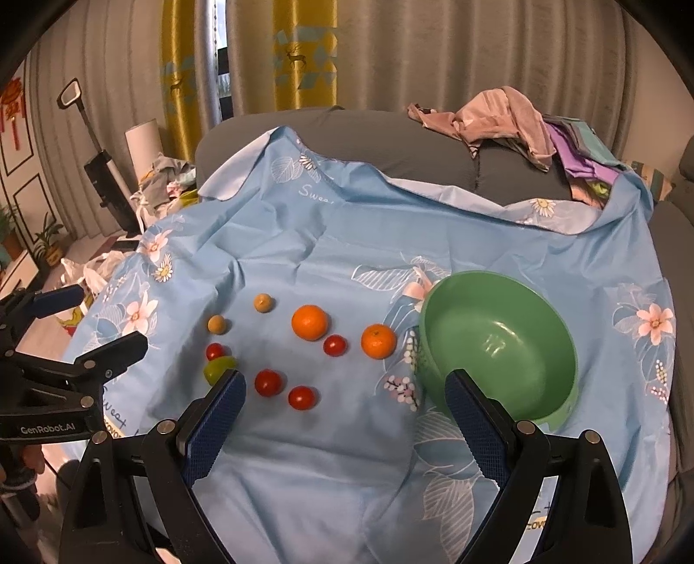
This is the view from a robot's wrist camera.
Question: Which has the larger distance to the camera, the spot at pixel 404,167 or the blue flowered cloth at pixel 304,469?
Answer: The spot at pixel 404,167 is further away.

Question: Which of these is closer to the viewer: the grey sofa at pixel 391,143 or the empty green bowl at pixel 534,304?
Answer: The closer one is the empty green bowl.

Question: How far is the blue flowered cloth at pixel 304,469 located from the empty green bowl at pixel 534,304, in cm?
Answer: That's roughly 33.7 centimeters.

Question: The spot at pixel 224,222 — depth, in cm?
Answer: 52.9 centimeters from the camera.

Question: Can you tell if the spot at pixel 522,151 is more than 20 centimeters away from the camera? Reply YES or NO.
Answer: YES

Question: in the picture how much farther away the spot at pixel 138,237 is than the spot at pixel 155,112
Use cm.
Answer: My estimate is 30.7 centimeters.

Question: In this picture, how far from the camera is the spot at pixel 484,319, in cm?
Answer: That's 33.9 centimeters.

